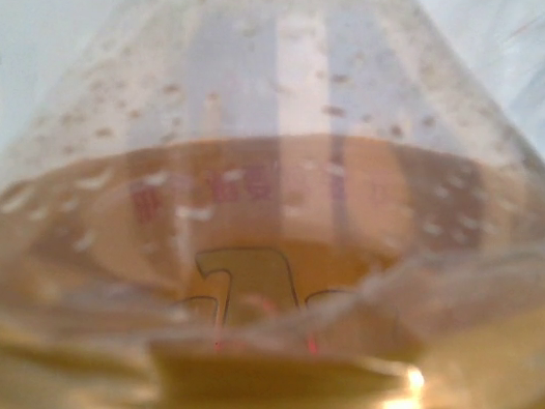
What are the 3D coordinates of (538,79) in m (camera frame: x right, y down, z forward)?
(0.123, -0.058, 0.186)

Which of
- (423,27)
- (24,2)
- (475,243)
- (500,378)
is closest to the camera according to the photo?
(500,378)

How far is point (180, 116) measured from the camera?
17.7cm

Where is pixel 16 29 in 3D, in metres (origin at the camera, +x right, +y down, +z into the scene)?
(-0.097, -0.066, 0.151)

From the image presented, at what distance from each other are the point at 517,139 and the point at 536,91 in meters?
0.023

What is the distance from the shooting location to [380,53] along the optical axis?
0.184 metres

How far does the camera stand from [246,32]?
0.178 m

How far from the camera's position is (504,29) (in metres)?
0.181

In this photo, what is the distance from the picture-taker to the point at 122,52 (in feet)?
0.543

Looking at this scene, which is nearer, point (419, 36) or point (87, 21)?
point (87, 21)

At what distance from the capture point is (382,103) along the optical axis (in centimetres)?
18.9

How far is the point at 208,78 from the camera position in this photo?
0.179m

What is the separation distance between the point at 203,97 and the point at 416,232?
0.411ft

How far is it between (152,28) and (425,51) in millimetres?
120

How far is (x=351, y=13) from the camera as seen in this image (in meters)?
0.179

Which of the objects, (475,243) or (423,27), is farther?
(475,243)

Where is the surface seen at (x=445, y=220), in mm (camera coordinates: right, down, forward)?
(89, 8, 209)

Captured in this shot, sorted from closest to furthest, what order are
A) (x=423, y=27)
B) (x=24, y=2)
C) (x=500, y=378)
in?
1. (x=500, y=378)
2. (x=24, y=2)
3. (x=423, y=27)

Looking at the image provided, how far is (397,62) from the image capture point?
0.185m

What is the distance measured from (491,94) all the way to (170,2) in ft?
0.486

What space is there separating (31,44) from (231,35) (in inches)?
3.10
